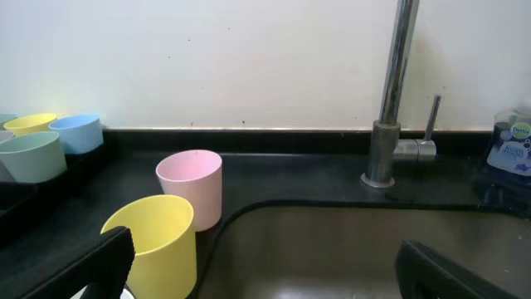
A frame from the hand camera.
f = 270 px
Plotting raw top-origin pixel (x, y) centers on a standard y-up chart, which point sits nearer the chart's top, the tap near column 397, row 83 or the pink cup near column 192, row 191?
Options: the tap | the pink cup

the pink cup

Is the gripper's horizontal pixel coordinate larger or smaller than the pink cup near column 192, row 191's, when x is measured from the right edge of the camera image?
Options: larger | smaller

smaller

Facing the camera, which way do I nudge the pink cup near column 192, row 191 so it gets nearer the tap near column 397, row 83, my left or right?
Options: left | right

left

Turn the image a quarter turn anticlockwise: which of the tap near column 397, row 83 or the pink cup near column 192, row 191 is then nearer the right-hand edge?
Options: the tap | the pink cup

the pink cup

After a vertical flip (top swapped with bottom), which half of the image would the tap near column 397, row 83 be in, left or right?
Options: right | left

right

